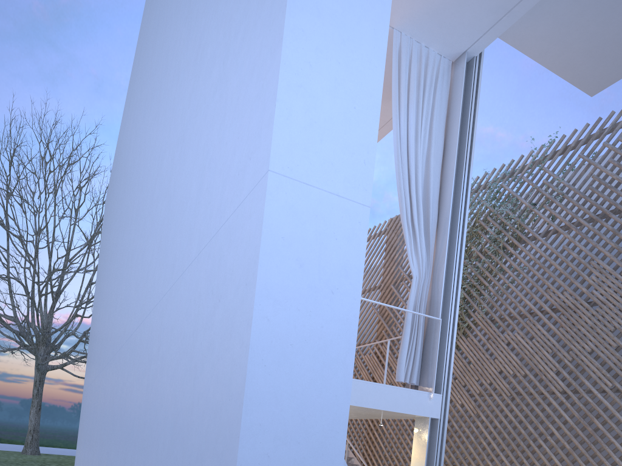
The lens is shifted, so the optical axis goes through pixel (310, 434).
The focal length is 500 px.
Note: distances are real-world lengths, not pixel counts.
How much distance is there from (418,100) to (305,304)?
334 centimetres

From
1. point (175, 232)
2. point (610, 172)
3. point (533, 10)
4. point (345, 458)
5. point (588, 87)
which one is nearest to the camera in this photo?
point (175, 232)

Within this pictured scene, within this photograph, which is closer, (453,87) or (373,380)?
(453,87)

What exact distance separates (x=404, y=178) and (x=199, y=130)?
235 cm

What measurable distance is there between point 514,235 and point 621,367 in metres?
1.82

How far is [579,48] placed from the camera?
3531 millimetres

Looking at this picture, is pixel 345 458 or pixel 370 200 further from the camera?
pixel 345 458

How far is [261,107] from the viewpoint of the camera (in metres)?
0.86

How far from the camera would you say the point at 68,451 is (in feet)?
51.5

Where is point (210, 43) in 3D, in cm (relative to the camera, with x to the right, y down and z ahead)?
(-27, -104, 133)

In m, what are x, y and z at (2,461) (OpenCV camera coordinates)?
(-6.19, 0.56, 10.02)

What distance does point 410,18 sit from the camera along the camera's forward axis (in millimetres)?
3182

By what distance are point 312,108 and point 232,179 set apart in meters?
0.23

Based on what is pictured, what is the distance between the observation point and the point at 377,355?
6.75 meters

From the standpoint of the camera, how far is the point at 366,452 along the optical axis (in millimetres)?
6782

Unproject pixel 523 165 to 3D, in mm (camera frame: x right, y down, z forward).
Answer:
(2177, -2750, 5126)

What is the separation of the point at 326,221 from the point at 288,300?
0.15 meters

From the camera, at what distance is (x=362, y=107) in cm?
86

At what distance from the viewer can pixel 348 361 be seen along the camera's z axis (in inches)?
33.8

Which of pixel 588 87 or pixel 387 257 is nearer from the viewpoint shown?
pixel 588 87

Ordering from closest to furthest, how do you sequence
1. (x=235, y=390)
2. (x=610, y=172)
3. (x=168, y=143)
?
(x=235, y=390)
(x=168, y=143)
(x=610, y=172)

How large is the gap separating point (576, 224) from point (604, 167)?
49 cm

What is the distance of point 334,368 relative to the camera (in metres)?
0.85
